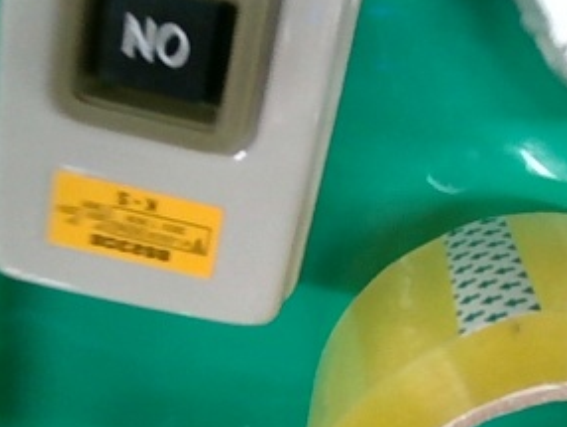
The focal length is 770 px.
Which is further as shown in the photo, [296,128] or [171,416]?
[171,416]

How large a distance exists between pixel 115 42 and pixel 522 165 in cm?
10.0

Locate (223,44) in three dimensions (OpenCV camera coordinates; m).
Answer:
(-0.009, -0.028, 0.131)

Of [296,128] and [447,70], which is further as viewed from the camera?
[447,70]

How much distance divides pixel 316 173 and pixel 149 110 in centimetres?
3.2

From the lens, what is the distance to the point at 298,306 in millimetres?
200

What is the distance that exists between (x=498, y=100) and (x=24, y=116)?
0.337 feet

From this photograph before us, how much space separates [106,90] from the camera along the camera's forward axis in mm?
134

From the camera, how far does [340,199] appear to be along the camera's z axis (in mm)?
190

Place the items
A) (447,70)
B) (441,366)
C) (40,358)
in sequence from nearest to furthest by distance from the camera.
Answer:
(441,366) → (447,70) → (40,358)

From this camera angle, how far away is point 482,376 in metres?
0.127

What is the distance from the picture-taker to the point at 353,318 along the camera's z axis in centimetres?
16.9

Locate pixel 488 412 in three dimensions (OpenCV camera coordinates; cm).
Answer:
(3.6, 3.5, 12.9)

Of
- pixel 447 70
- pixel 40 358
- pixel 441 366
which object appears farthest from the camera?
pixel 40 358

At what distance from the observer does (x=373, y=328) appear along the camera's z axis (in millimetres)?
153

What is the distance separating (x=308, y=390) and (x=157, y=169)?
9.3 centimetres

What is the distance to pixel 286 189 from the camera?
0.139 metres

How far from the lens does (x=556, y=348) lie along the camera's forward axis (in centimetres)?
12.4

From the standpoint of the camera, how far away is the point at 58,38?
0.434 feet

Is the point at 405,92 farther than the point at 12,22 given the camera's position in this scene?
Yes

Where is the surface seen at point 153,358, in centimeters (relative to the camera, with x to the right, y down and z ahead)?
(-3.4, 3.9, 20.9)

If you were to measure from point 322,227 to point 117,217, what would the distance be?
0.064 metres
